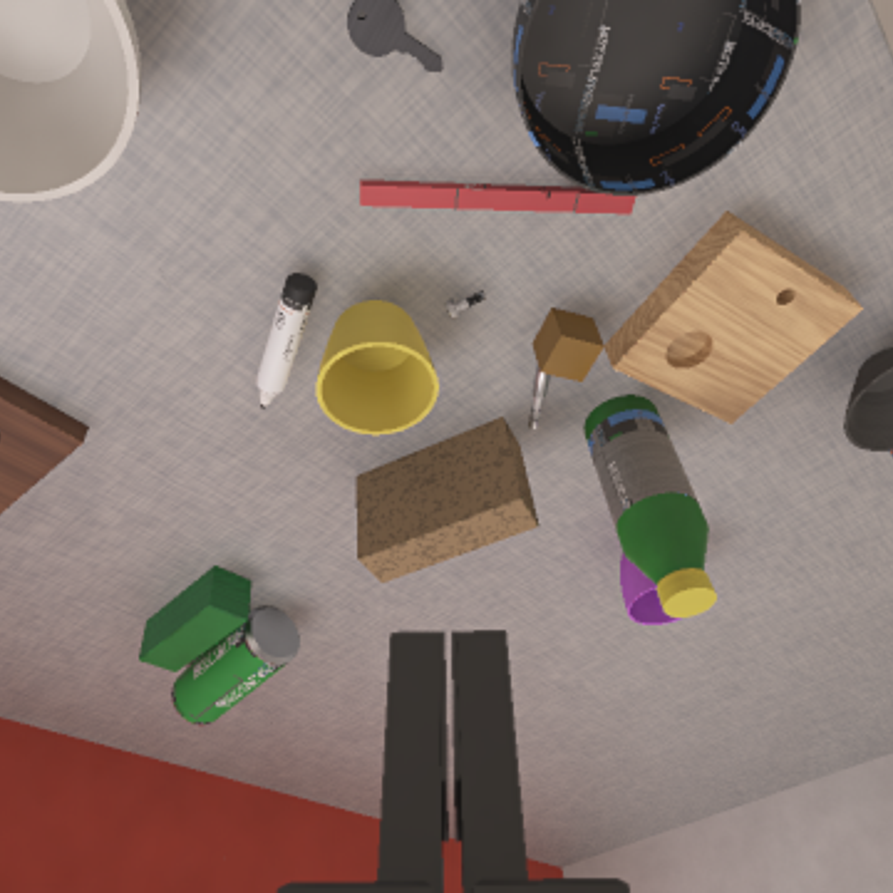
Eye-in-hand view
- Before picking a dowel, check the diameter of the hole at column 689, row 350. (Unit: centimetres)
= 2.9
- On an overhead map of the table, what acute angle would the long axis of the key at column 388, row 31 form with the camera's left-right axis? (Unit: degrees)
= 17
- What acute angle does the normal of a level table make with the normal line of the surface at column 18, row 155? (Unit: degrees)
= 68
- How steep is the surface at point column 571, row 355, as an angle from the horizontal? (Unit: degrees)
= 0
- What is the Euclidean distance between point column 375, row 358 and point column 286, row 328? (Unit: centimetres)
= 6.0
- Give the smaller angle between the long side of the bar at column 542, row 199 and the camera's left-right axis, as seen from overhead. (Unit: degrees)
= 5
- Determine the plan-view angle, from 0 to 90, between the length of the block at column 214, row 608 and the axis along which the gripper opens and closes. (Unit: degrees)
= 43
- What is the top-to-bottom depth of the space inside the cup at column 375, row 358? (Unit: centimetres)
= 4.5
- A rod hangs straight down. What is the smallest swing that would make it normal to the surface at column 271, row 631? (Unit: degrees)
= 90
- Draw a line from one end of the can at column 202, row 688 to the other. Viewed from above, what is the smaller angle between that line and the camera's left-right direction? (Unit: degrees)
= 49
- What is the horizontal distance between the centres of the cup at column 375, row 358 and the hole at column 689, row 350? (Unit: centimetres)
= 18.9
